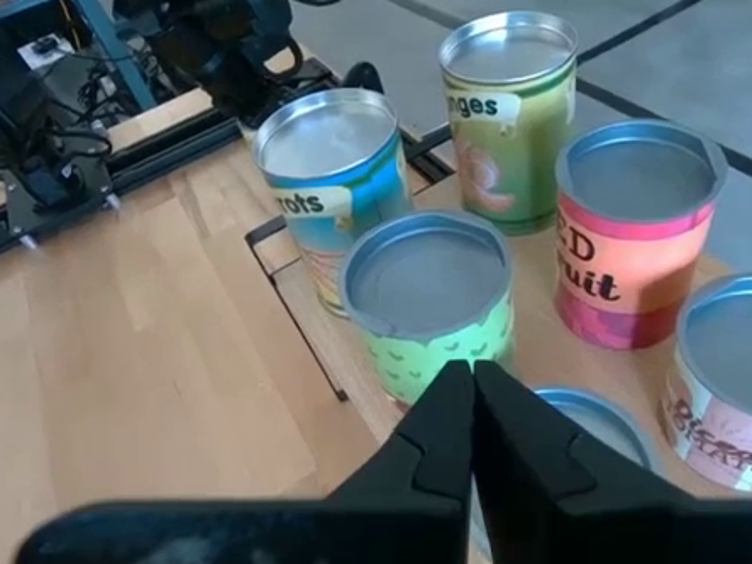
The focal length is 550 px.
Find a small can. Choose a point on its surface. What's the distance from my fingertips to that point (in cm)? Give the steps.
Where the fingertips would meet: at (475, 396), depth ~ 10.9 cm
Small can: at (327, 141), depth ~ 24.8 cm
Ahead = object depth - fingertip depth = 24.8 - 10.9 = 13.9 cm
Right of the fingertips ~ -5.3 cm
Down from the fingertips ~ -9.1 cm
Total distance = sqrt(ahead**2 + right**2 + down**2) = sqrt(13.9**2 + (-5.3)**2 + (-9.1)**2) = 17.4 cm
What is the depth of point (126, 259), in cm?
61.4
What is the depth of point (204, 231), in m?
0.623
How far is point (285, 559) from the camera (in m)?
0.035
